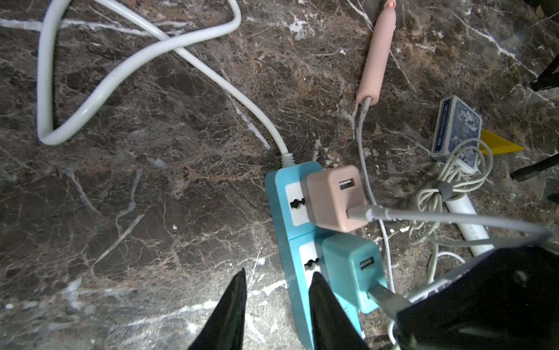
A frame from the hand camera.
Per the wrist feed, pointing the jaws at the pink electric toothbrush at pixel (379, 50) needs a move up.
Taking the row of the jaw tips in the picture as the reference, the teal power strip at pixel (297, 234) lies above it.
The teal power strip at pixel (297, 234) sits 7.3cm from the gripper's fingertips.
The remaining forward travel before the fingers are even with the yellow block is 20.5cm.
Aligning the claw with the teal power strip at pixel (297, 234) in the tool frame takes 2.0cm to the right and 3.2cm down.
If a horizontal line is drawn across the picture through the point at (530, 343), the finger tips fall above it.
